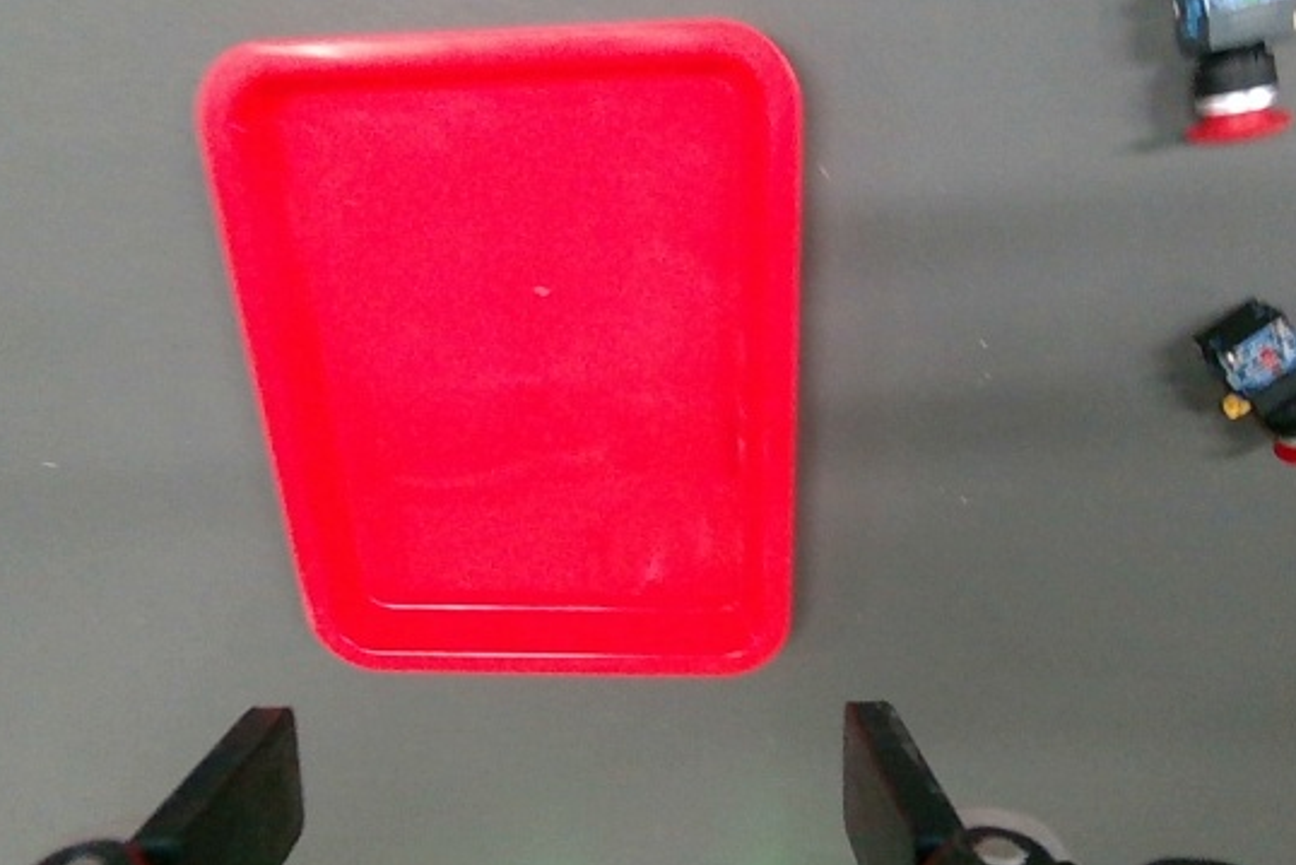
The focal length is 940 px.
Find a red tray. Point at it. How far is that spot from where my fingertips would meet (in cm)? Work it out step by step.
Where the fingertips would meet: pixel (575, 765), depth ≈ 16.4 cm
Red tray: pixel (519, 345), depth ≈ 46.9 cm
Ahead = object depth - fingertip depth = 46.9 - 16.4 = 30.5 cm
Right of the fingertips ≈ -4.7 cm
Down from the fingertips ≈ -9.6 cm
Distance = √(ahead² + right² + down²) = √(30.5² + (-4.7)² + (-9.6)²) = 32.3 cm
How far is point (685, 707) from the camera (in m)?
0.550
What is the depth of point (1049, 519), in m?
0.485
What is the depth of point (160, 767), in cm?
60.3
